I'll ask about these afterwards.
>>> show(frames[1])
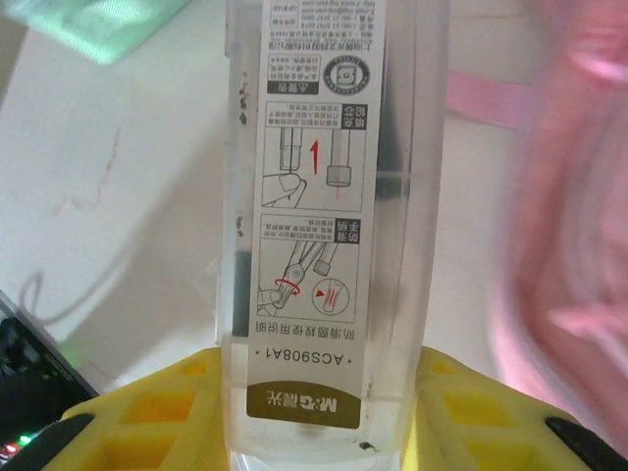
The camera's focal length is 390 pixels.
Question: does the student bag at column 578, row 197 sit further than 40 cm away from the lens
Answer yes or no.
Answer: no

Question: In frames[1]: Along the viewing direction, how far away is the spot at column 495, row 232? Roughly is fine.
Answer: About 24 cm.

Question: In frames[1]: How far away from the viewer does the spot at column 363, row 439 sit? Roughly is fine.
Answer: Depth: 7 cm.

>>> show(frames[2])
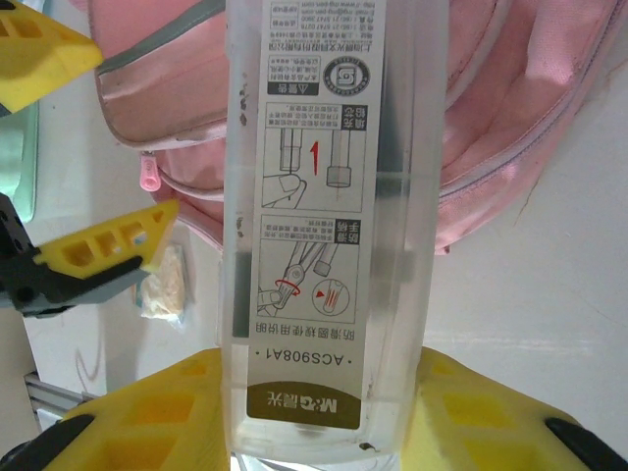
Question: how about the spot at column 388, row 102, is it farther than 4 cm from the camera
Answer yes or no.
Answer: yes

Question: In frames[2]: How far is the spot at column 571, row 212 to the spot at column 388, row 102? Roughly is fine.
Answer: About 19 cm.

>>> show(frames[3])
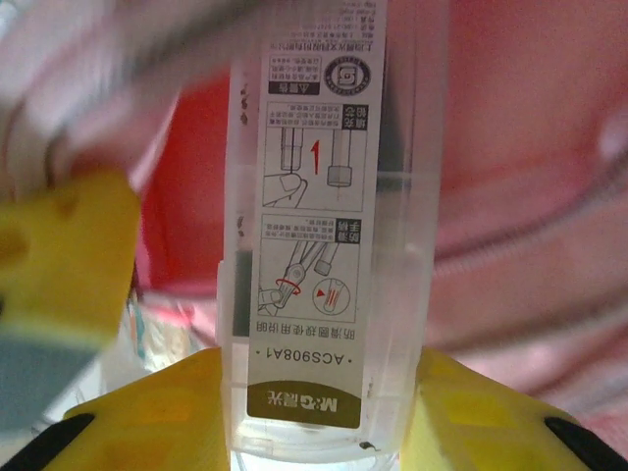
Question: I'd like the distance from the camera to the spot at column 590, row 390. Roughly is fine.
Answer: The spot at column 590, row 390 sits about 20 cm away.

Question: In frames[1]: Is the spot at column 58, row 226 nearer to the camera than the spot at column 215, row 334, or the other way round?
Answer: Pretty sure it's the spot at column 215, row 334.

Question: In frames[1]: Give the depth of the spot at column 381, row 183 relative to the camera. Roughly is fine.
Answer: I'd estimate 7 cm.

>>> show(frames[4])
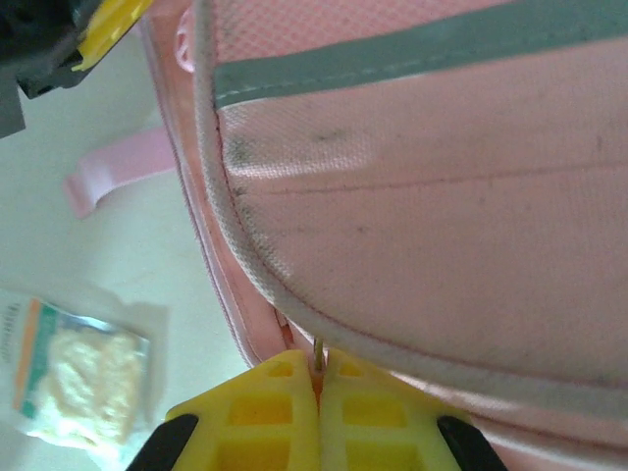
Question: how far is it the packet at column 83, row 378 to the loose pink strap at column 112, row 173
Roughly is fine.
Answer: Around 13 cm, point to point.

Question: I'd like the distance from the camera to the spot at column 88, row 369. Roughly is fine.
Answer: It's roughly 24 cm from the lens.

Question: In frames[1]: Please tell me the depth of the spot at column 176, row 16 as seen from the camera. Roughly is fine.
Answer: 34 cm or so.

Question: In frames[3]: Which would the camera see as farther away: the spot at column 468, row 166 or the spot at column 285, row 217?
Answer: It would be the spot at column 468, row 166.

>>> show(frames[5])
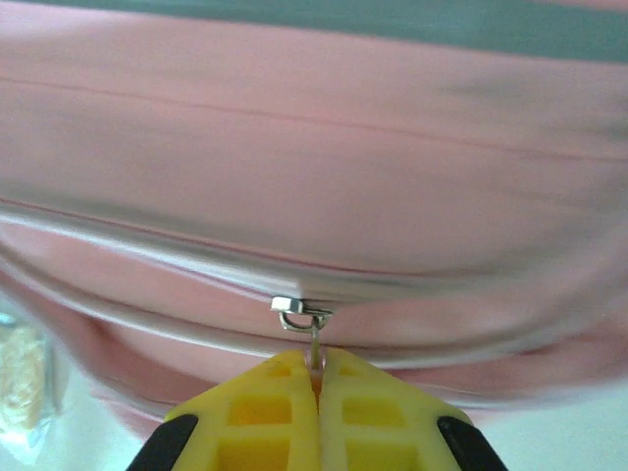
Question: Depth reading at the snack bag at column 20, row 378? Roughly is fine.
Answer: Roughly 25 cm.

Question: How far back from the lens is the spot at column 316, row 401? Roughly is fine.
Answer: I'd estimate 7 cm.

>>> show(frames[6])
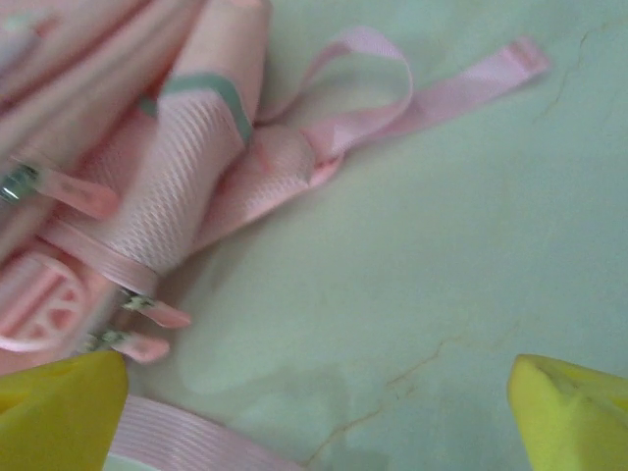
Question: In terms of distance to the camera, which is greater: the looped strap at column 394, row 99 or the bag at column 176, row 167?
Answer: The looped strap.

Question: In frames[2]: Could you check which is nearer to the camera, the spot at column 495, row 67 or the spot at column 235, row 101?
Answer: Closer: the spot at column 235, row 101

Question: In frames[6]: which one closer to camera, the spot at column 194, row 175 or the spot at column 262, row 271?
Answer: Should be the spot at column 194, row 175.

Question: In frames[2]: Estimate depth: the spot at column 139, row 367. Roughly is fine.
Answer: Close to 49 cm.

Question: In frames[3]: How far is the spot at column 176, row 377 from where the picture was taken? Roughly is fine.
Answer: It's roughly 8 cm from the lens.

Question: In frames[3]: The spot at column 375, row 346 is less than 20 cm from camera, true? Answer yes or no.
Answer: yes

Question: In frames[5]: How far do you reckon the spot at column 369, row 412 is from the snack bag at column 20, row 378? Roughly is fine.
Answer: I'd say 27 cm.

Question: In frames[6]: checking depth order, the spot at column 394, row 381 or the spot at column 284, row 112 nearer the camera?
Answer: The spot at column 394, row 381, by the look of it.

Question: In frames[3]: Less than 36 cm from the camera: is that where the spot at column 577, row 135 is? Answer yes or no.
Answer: yes

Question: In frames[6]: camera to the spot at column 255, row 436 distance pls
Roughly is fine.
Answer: It's about 16 cm away.

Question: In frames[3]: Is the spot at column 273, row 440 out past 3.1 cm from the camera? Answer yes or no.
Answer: yes

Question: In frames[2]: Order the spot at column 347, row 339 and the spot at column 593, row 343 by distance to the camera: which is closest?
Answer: Closer: the spot at column 347, row 339

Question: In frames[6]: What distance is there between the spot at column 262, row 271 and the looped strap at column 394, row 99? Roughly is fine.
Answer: They're about 12 cm apart.

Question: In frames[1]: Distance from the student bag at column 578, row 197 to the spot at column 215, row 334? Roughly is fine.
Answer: ~26 cm

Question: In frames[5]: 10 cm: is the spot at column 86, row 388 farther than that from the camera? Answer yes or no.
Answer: yes

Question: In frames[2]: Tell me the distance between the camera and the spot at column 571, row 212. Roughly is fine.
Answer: Estimated at 21 cm.

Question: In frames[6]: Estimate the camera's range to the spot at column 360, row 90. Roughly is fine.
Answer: The depth is 22 cm.

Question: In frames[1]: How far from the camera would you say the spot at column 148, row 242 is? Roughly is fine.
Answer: Around 35 cm.

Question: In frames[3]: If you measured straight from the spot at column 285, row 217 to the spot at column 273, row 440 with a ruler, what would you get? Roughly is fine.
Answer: Around 4 cm, point to point.

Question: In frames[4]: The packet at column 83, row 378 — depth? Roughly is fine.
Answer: 24 cm, roughly.

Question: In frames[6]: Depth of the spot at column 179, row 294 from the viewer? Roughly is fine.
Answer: Estimated at 19 cm.

